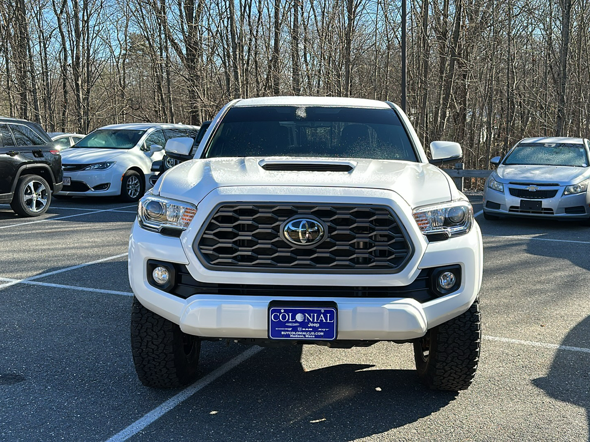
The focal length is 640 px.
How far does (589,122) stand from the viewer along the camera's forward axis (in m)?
22.2

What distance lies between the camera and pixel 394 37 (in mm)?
24385

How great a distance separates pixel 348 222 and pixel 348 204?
4.2 inches

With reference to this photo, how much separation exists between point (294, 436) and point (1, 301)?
12.3ft

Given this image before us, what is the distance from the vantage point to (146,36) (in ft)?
86.3

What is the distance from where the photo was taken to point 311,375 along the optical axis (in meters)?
4.04

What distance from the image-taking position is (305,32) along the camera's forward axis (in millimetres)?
23300

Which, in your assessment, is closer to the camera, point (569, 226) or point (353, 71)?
point (569, 226)

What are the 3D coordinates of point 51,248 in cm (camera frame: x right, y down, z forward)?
(-322, 37, 856)

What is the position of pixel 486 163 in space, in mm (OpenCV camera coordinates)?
(7053, -2133, 23196)

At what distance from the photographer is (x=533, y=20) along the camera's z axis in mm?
22466

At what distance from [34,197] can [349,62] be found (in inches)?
508

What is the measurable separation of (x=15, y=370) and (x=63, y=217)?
808 cm

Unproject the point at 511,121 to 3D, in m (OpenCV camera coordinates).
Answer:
(8.20, -3.78, 23.79)

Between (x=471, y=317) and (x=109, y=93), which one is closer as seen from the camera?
(x=471, y=317)

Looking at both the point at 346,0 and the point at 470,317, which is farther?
the point at 346,0

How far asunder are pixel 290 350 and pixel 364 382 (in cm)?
79

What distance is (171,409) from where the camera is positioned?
352 cm

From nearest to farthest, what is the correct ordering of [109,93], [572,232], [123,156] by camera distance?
1. [572,232]
2. [123,156]
3. [109,93]

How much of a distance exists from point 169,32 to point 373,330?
24246mm

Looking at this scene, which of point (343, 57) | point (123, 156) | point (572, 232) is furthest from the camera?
point (343, 57)

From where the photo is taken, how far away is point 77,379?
3.96 m

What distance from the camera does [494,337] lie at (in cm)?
483
